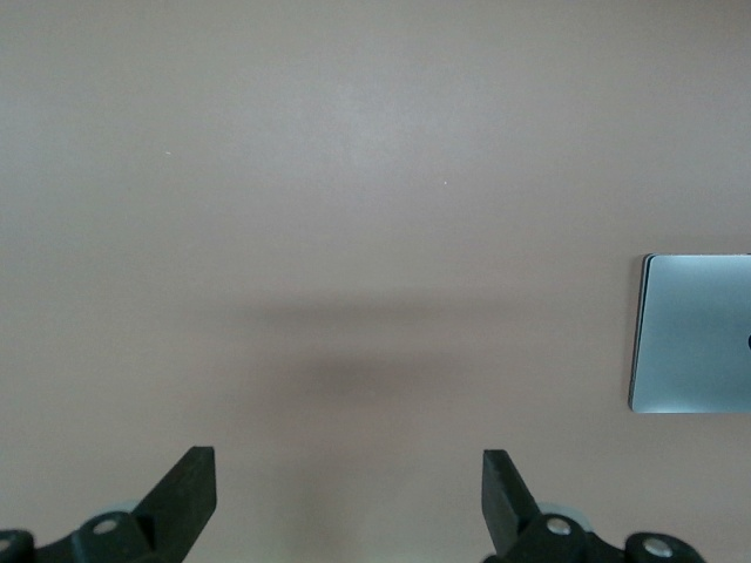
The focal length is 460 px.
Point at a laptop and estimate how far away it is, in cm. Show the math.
Pixel: (692, 346)
Endpoints: (689, 255), (689, 412)
Span in the image = 412 - 255 = 157 px
Physical span ≈ 20.9 cm
Depth = focal length × physical span / span in the image = 460 × 20.9 / 157 = 61.2 cm
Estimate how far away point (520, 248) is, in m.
0.555
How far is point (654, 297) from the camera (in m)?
0.565
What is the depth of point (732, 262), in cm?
55.9
